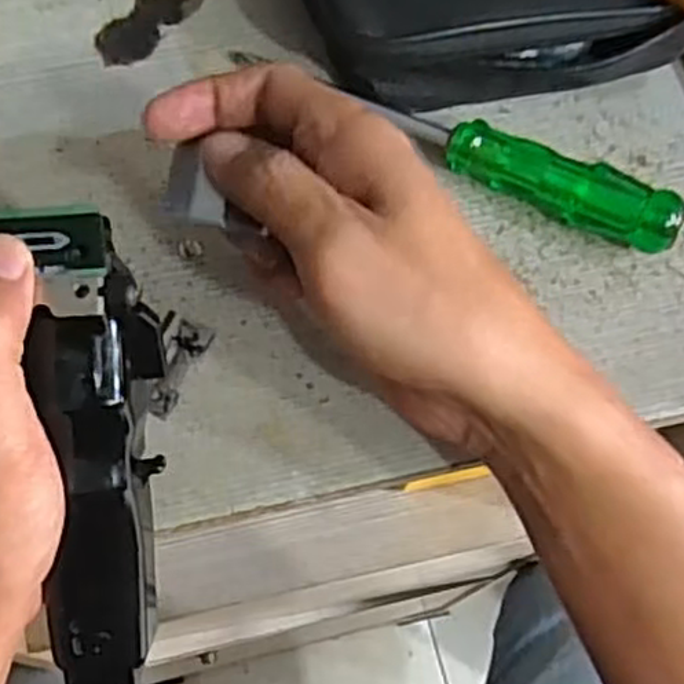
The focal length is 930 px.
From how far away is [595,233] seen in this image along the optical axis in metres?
0.39

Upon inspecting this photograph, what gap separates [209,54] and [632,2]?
0.17m

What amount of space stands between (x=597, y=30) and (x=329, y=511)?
346 mm

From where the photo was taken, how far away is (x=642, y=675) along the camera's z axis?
12.80 inches

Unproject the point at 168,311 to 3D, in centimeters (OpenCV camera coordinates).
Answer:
(-6.8, -1.2, 36.3)

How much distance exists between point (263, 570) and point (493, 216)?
306 millimetres

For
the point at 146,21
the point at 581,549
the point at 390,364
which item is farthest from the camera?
the point at 146,21

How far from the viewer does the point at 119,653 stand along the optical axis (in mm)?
312

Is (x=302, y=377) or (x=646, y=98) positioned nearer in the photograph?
(x=302, y=377)

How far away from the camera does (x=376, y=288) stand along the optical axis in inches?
10.54

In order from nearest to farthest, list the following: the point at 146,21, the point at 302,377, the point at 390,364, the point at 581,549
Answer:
the point at 390,364, the point at 581,549, the point at 302,377, the point at 146,21

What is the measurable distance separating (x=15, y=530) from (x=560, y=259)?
9.31 inches

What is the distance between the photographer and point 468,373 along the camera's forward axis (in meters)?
0.27

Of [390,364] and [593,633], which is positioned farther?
[593,633]

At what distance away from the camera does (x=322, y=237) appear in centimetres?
27.0

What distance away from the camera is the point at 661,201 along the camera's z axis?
36.8 cm

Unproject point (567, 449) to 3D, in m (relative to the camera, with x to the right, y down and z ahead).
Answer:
(0.067, 0.032, 0.285)

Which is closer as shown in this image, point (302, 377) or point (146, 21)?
point (302, 377)

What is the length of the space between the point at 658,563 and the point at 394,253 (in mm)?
130

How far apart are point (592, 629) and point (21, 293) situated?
0.22 meters

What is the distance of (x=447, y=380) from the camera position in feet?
0.90

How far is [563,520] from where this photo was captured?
0.31 m

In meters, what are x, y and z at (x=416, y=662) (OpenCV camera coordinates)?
(0.092, 0.405, 1.174)
